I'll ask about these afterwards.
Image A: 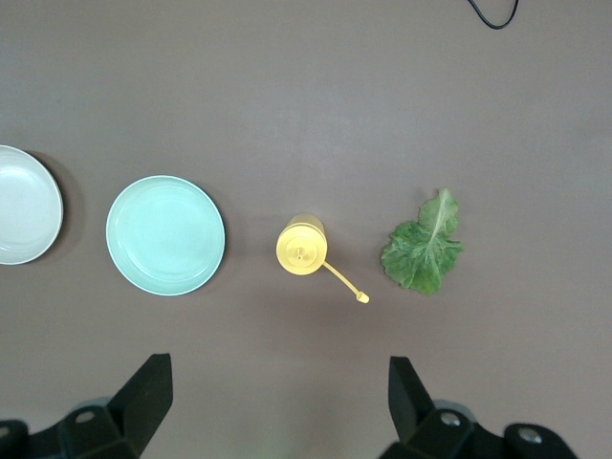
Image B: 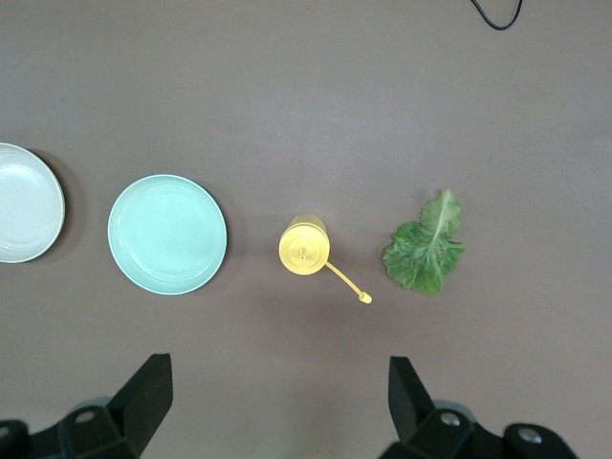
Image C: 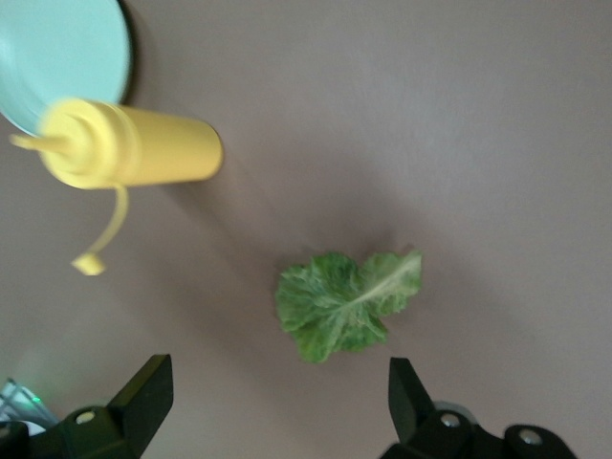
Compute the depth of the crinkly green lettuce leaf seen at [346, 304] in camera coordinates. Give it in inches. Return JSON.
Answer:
{"answer_in": 15.0}
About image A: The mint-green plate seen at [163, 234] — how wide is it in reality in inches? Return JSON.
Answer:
{"answer_in": 7.8}
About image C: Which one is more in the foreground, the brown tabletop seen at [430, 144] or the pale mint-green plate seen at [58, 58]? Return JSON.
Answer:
{"answer": "brown tabletop"}
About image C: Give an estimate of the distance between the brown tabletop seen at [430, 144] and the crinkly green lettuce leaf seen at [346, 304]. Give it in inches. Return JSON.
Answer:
{"answer_in": 7.0}
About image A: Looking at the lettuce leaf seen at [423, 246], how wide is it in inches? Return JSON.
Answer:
{"answer_in": 4.2}
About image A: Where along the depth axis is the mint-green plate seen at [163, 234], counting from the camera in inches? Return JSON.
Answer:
{"answer_in": 24.4}
